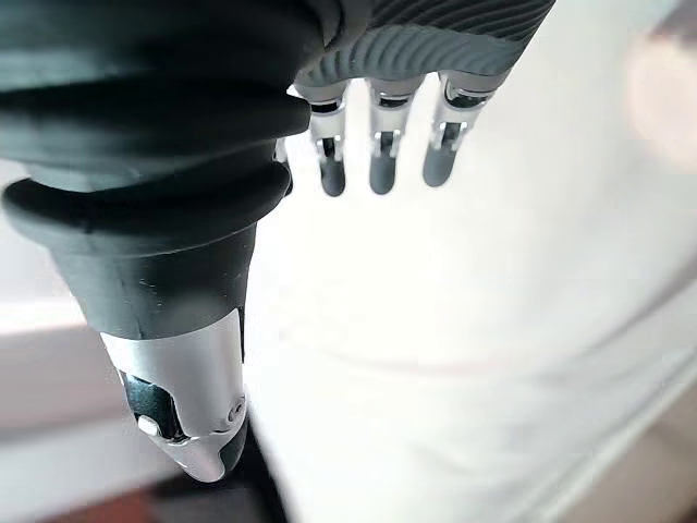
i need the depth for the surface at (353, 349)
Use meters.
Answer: Looking through the camera, the surface at (353, 349) is about 0.477 meters away.
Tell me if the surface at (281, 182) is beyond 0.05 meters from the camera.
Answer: Yes.
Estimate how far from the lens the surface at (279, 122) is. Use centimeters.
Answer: The z-distance from the camera to the surface at (279, 122) is 6.2 centimeters.
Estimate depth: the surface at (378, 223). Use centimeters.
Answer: From the viewpoint of this photo, the surface at (378, 223) is 41.1 centimeters away.
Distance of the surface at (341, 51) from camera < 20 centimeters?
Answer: Yes.
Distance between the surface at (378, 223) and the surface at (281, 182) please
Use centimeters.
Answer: Going straight from the surface at (378, 223) to the surface at (281, 182) covers 35.1 centimeters.
